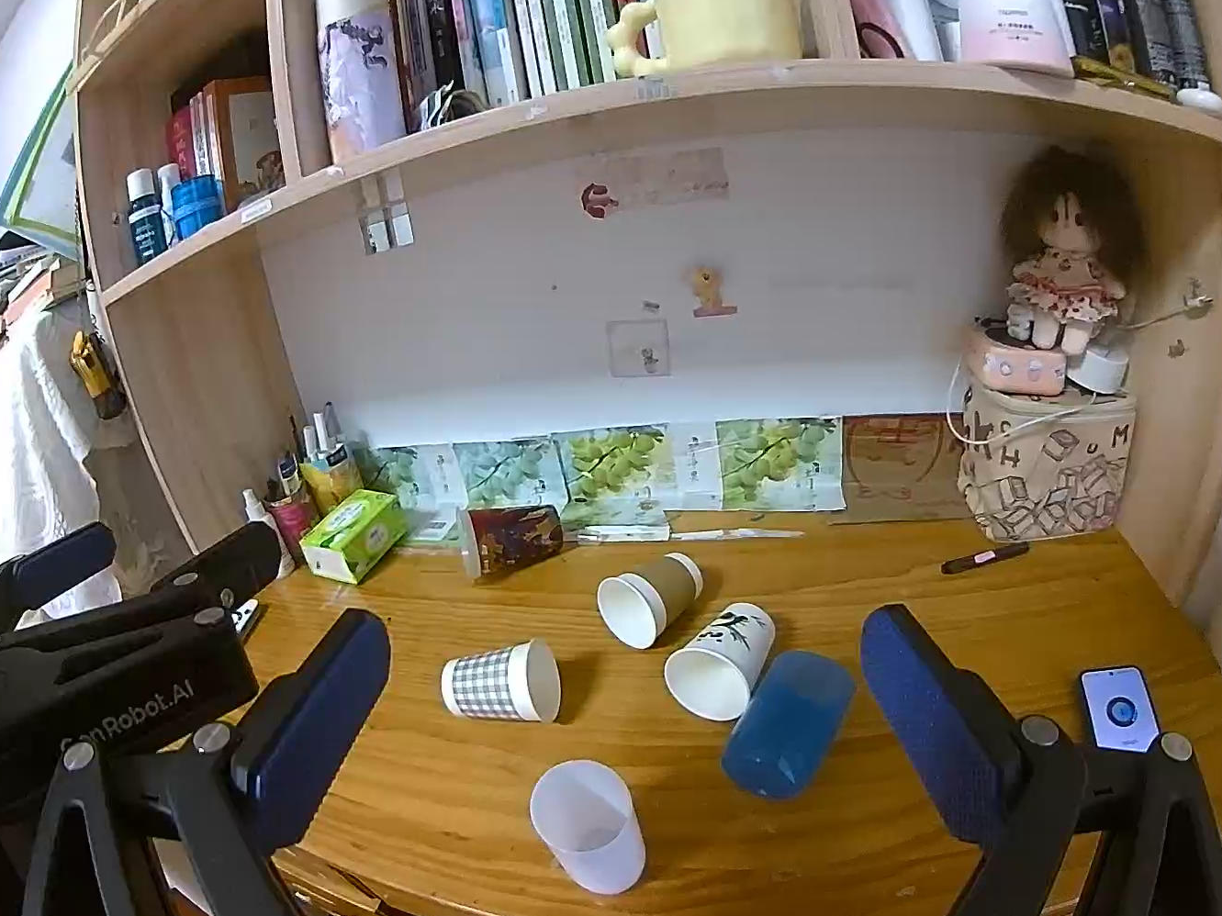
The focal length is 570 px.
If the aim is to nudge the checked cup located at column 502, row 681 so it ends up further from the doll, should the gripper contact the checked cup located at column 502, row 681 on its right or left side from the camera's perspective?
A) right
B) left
A

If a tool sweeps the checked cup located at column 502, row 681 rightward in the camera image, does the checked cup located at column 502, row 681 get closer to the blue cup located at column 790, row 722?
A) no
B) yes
B

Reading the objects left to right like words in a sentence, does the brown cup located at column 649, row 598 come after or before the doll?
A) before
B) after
A

